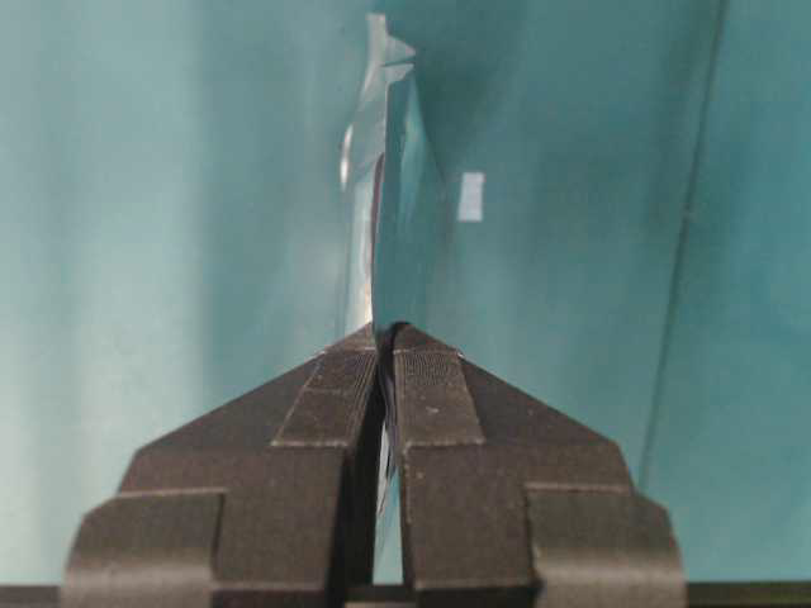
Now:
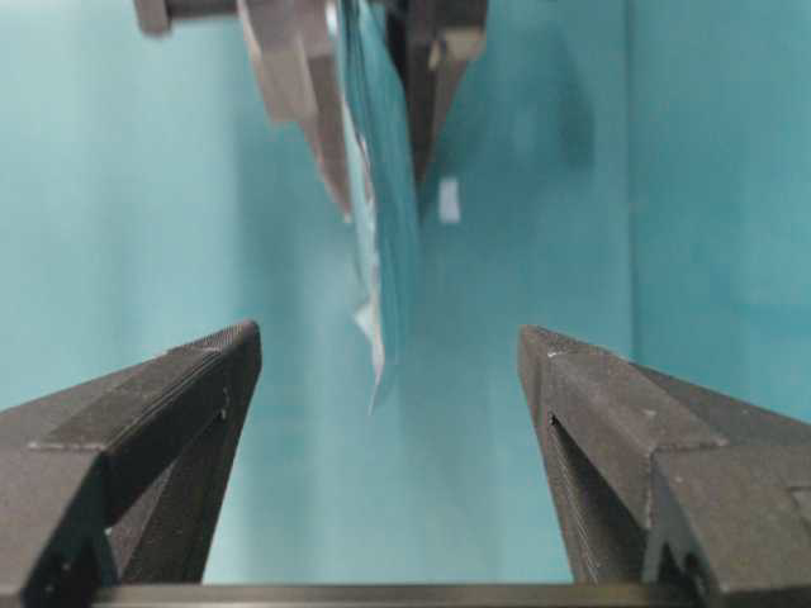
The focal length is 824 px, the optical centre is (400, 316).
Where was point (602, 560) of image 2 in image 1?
on the gripper
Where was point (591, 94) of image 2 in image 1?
[663, 78]
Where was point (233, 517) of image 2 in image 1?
hidden
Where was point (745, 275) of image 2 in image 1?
[794, 303]
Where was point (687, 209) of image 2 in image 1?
[747, 226]
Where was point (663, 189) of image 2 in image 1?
[724, 201]
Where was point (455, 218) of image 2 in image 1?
[477, 218]
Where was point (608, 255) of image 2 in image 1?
[646, 272]
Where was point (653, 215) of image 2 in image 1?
[706, 231]
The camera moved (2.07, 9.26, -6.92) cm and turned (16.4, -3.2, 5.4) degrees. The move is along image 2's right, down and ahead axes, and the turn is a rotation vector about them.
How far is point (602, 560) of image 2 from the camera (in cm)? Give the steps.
Same point in image 1: it moves with the camera, so can't triangulate
Estimated depth ≈ 11.8 cm
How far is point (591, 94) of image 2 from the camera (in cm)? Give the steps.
Same point in image 1: (663, 78)
Lens distortion: small
With the camera's turn undone = (663, 78) rotated by (-16.4, 3.2, -5.4) degrees = (690, 293)
Disparity in y = 293 − 94 = 199 px
Pixels from centre = 293 − 316 = -23 px
Depth = (focal length × move down − pixels from centre × move ahead) / disparity = (824 × 9.26 − (-23) × (-6.92)) / 199 = (7630.24 − 159.16) / 199 = 7471.08 / 199 = 37.5 cm
